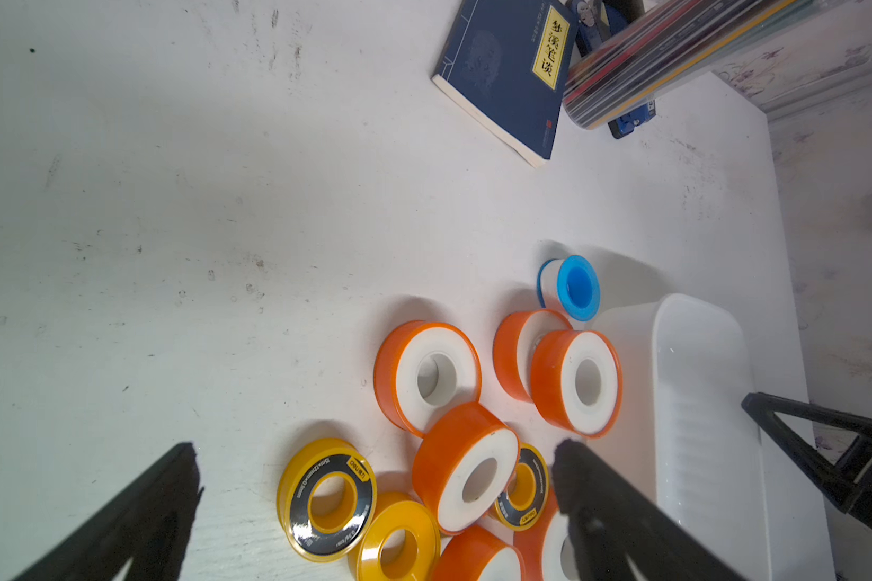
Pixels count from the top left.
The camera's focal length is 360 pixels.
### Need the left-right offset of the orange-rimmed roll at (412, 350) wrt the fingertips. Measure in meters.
Compared with the fingertips, the orange-rimmed roll at (412, 350) sits off to the side by 0.016 meters to the right.

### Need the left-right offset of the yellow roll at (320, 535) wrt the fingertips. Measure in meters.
Compared with the fingertips, the yellow roll at (320, 535) sits off to the side by 0.037 meters to the left.

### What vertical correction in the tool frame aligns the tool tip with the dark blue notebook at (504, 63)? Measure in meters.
The up/down move of the end effector in its own frame that lines it up with the dark blue notebook at (504, 63) is 0.090 meters up.

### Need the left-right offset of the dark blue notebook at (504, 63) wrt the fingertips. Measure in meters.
Compared with the fingertips, the dark blue notebook at (504, 63) sits off to the side by 0.108 meters to the right.

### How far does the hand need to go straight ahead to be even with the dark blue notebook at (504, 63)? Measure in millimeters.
Measured along the approach axis, the fingertips are short of the dark blue notebook at (504, 63) by 306 millimeters.

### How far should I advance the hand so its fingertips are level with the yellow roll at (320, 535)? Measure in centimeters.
The forward distance from the fingertips along the gripper's pointing direction to the yellow roll at (320, 535) is 4.7 centimeters.

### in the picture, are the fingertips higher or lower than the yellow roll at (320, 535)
In the picture, the fingertips appear higher than the yellow roll at (320, 535).

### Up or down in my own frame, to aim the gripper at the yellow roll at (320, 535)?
For pointing at the yellow roll at (320, 535), the required vertical shift in the gripper frame is down.

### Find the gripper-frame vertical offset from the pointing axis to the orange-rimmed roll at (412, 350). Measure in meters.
The TCP, moving up or down in gripper coordinates to center on the orange-rimmed roll at (412, 350), needs to go 0.065 meters down.

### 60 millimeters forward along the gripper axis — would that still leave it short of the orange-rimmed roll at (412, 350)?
Yes

